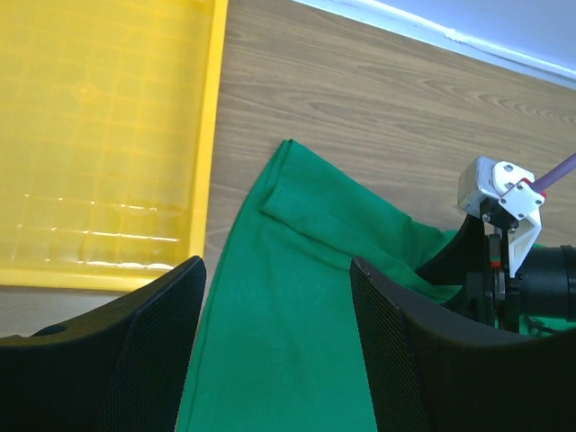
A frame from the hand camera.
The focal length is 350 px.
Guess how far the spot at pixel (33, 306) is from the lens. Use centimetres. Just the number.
28.4

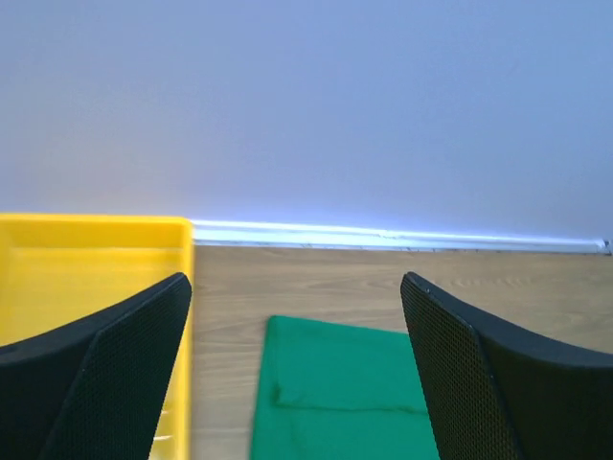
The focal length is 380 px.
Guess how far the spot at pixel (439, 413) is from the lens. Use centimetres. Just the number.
10.7

